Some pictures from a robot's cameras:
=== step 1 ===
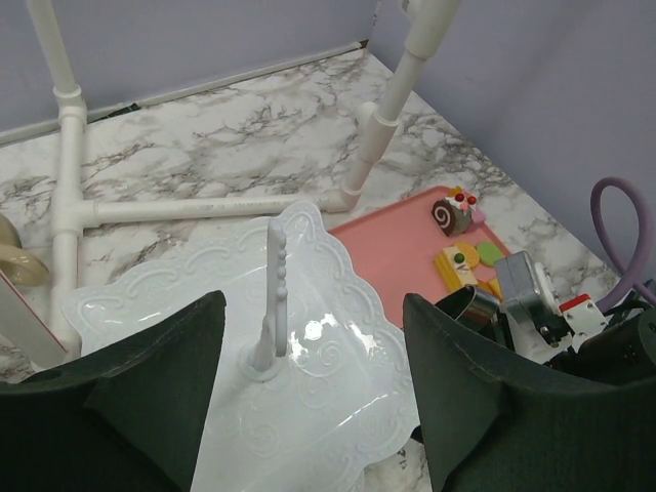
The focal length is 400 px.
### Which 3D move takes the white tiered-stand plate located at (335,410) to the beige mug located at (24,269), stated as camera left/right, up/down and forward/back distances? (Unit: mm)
left by 303 mm, up by 62 mm, forward by 187 mm

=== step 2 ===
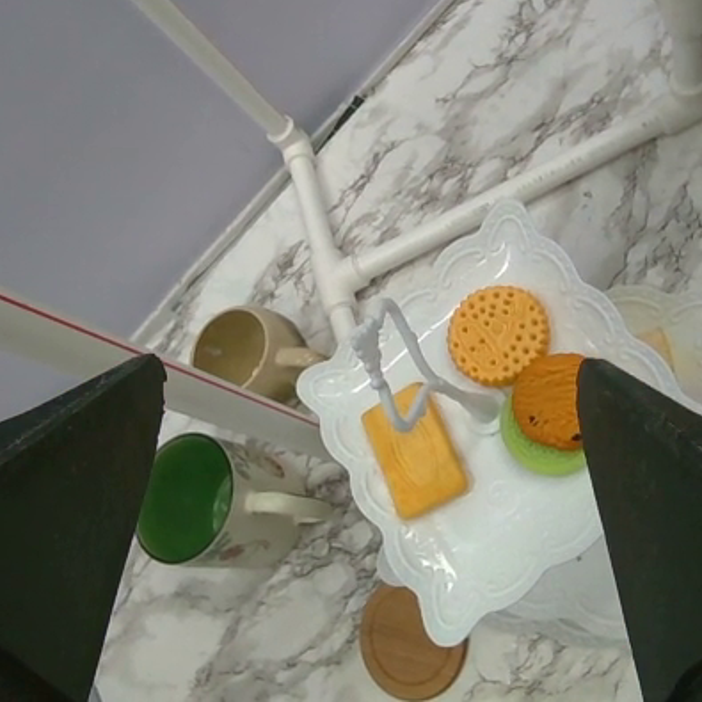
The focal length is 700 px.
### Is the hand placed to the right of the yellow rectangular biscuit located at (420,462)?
no

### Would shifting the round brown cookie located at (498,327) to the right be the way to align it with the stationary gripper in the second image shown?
no

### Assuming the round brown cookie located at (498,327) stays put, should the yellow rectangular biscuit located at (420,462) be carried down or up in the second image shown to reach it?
up

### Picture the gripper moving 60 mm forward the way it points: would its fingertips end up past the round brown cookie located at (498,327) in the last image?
no

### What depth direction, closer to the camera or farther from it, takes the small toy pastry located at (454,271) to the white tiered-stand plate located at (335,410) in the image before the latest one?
closer

